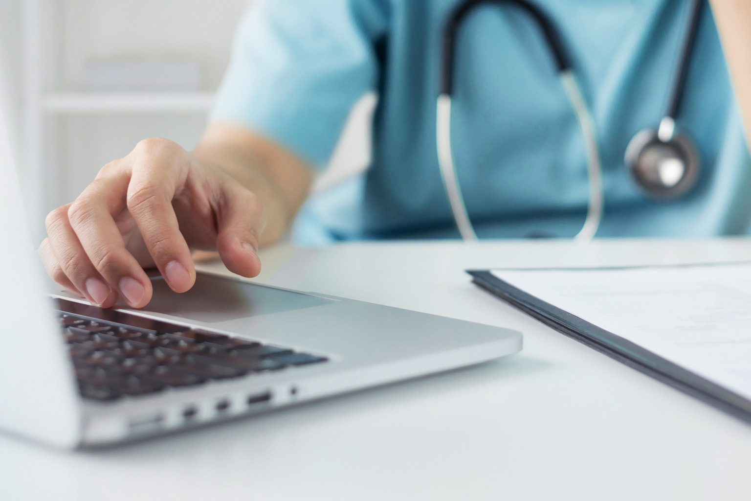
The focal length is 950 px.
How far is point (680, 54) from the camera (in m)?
0.691
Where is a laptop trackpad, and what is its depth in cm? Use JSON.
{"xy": [225, 300], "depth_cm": 38.8}
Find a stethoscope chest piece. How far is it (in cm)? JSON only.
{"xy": [662, 161], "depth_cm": 67.5}
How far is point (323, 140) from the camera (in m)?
0.719
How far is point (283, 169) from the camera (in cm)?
68.8
